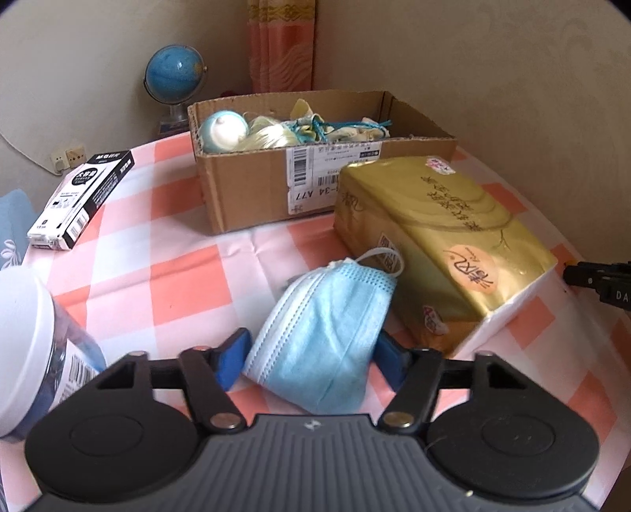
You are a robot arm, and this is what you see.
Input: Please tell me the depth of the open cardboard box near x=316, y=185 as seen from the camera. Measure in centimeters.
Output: ~21.3 cm
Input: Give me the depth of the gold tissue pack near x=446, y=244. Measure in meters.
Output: ~0.137 m
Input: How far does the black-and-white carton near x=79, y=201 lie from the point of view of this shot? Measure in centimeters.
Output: ~22.1 cm
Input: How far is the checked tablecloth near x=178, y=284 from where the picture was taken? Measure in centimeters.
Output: ~18.8 cm
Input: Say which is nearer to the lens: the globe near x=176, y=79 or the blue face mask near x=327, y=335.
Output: the blue face mask
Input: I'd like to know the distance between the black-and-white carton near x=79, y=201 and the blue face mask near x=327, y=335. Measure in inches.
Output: ~10.8 in
